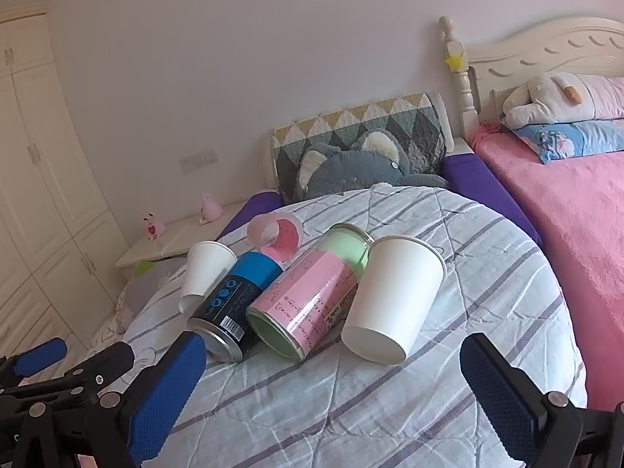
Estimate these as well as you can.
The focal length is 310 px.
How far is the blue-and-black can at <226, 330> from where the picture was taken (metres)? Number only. 0.254
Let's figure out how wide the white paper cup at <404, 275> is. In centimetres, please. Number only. 5.8
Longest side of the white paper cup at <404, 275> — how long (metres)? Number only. 0.104
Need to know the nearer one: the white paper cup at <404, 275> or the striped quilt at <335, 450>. striped quilt
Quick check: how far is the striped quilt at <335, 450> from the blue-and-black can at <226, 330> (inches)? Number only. 5.5
